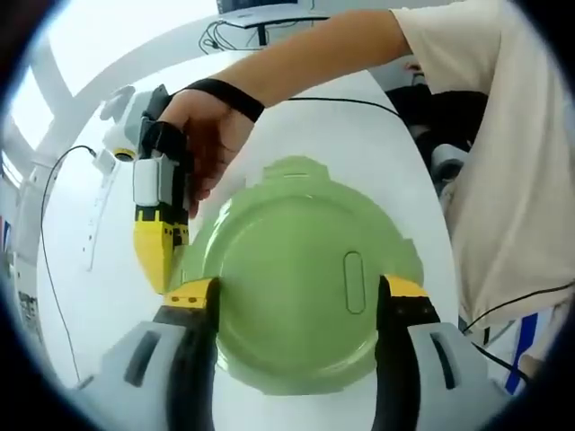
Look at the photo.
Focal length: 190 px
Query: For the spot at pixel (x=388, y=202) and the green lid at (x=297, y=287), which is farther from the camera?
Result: The spot at pixel (x=388, y=202)
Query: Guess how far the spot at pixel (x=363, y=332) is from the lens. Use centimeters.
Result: 10.0 cm
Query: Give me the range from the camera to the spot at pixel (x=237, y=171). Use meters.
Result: 0.242 m
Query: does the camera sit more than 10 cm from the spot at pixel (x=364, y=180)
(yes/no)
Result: Yes
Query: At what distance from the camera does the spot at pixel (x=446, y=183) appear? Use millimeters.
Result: 394 mm
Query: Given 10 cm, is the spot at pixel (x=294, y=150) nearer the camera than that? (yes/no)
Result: No
